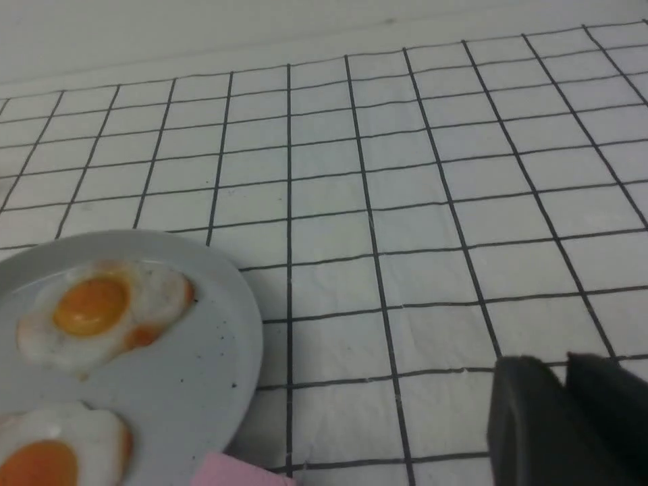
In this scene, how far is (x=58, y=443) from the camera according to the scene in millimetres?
252

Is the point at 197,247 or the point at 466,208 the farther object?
the point at 466,208

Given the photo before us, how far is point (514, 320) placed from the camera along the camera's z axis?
0.29 meters

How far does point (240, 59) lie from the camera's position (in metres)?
0.54

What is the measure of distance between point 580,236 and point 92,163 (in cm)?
32.5

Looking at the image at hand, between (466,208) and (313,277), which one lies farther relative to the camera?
(466,208)

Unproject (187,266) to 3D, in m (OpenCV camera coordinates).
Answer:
(-0.075, 0.013, 0.332)

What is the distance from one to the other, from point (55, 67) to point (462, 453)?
0.49m

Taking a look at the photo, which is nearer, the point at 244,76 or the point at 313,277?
the point at 313,277

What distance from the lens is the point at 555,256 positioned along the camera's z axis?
1.056 feet

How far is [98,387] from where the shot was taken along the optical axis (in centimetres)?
28.3

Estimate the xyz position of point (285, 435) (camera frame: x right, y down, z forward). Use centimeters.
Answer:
(-1.6, 8.2, 25.8)

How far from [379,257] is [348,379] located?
8.1 centimetres

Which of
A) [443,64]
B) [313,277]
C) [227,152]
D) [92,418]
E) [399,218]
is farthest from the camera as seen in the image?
[443,64]

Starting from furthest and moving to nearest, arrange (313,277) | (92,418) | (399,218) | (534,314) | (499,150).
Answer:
1. (499,150)
2. (399,218)
3. (313,277)
4. (534,314)
5. (92,418)

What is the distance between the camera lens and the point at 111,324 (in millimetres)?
304

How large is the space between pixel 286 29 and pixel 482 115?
0.711 feet

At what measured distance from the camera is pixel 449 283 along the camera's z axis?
31.5 cm

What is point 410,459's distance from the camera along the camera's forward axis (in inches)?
9.62

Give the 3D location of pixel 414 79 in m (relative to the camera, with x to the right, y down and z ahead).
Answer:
(0.070, -0.126, 0.480)

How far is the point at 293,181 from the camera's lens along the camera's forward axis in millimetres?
396

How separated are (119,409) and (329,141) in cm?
23.3

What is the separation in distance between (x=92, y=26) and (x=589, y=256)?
44.5 centimetres
